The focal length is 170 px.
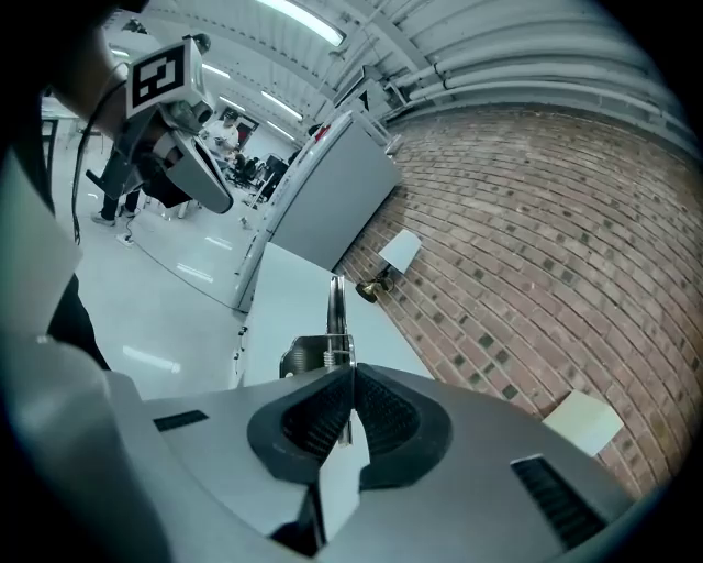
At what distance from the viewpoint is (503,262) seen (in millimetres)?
499

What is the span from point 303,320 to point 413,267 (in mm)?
617

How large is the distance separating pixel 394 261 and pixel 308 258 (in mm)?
641

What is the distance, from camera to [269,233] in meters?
0.94

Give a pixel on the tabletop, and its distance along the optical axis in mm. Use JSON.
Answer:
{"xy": [287, 312], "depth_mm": 374}

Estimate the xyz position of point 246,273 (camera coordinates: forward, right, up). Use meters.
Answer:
(1.042, -0.739, 0.053)

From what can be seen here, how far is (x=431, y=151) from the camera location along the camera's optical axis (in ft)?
3.33

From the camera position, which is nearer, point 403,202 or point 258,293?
point 258,293

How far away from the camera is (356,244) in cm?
126.0

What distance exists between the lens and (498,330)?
1.464ft

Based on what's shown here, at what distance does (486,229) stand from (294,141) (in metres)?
5.41

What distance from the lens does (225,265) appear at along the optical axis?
4.741 feet

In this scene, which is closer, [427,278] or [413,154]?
[427,278]

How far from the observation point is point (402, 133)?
4.749ft

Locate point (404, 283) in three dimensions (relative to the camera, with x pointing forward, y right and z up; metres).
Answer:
(0.813, 0.262, -0.011)

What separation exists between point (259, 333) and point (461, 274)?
720mm

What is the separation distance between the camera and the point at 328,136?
0.75m
